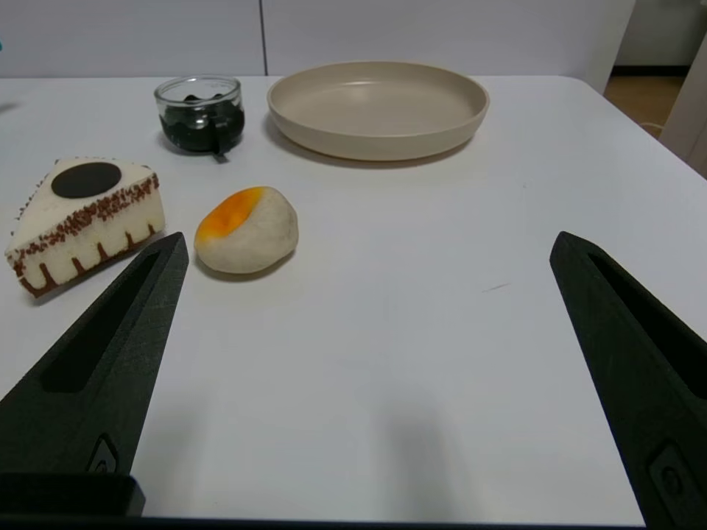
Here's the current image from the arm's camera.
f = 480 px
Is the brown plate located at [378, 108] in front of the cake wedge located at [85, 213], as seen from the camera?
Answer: no
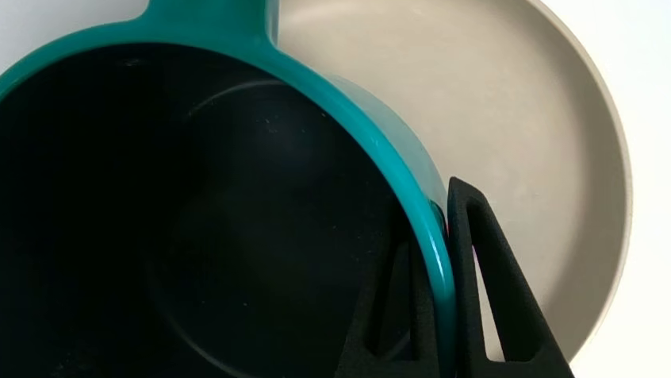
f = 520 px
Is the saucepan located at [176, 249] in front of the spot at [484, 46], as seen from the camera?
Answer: yes
